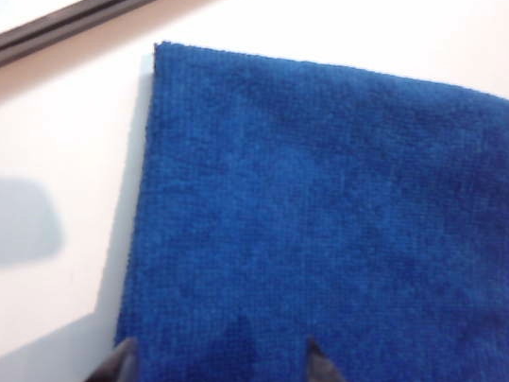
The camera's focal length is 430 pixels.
> how much to nudge the hand left or right for the blue rag located at 343,206
In cm, please. Digits only. Positive means right.
3.8
> please estimate depth for the blue rag located at 343,206
In cm, please. Digits only.
15.6
